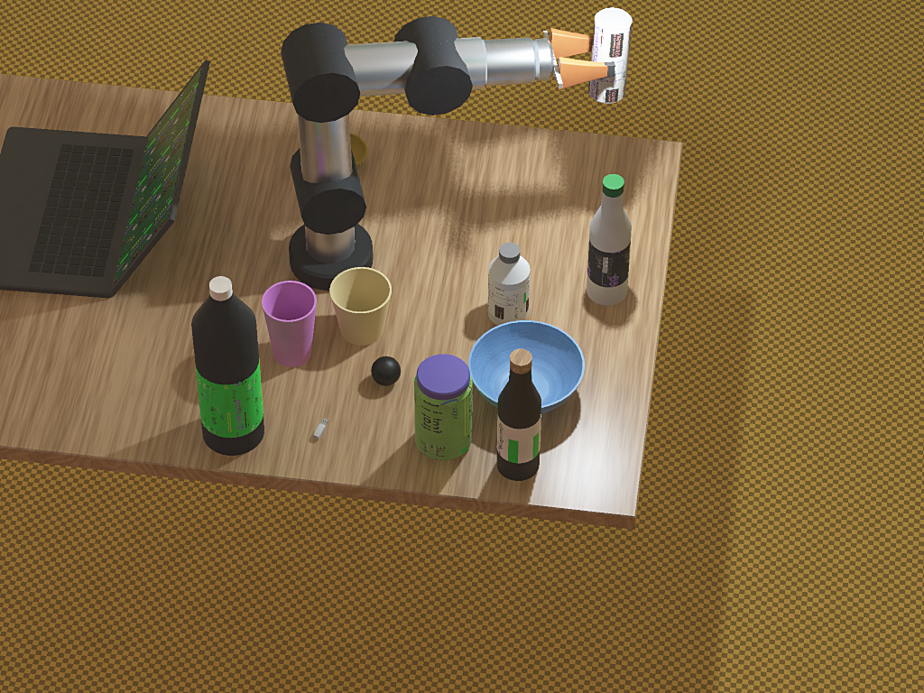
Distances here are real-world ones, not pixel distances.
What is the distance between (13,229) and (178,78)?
4.315 ft

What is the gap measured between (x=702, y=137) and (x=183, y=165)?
5.161 feet

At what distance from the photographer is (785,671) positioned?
15.756ft

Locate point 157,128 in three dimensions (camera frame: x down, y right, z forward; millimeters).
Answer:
(-332, -463, 4512)

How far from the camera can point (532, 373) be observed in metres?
4.260

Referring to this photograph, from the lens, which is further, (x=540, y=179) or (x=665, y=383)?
(x=665, y=383)

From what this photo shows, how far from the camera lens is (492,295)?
4.286 m

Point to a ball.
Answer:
[385, 371]

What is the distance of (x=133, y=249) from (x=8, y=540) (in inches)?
33.20

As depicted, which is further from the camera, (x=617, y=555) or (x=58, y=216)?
(x=617, y=555)

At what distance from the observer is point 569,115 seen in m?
5.631

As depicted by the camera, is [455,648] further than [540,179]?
Yes

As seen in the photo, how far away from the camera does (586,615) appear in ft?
15.989

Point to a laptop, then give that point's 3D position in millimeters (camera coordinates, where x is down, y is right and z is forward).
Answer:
(91, 200), at (-220, -558, 4468)

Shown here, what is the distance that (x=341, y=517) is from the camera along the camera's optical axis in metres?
5.004

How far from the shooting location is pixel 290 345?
4225 mm

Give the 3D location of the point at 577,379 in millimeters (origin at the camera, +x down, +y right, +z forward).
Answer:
(47, 163, 4207)

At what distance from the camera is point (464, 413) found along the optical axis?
409.4 cm

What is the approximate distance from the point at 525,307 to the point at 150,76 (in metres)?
1.620
